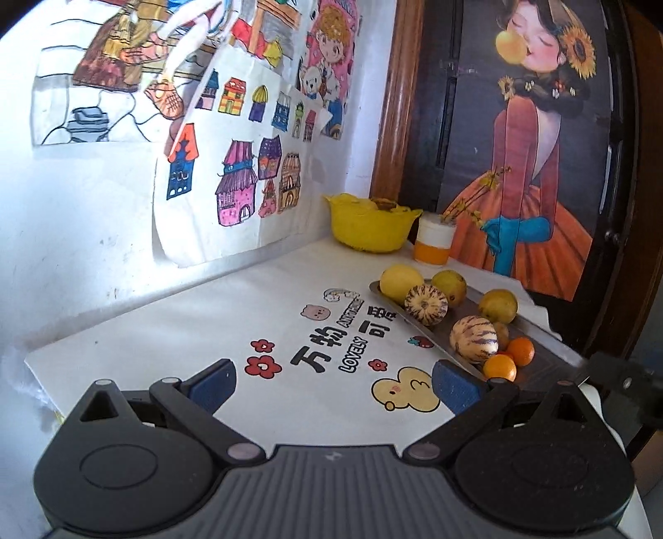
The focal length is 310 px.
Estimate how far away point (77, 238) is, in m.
0.182
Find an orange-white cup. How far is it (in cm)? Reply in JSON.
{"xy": [436, 236], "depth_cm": 59.4}
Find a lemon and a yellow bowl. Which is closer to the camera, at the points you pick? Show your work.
Lemon: at (399, 279), depth: about 39.0 cm
Yellow bowl: at (364, 227), depth: about 59.2 cm
Comparison: 39.0 < 59.2
Closer to the camera: lemon
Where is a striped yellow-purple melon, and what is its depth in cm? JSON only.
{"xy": [473, 337], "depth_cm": 27.5}
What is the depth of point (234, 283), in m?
0.373
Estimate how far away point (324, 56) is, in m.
0.455
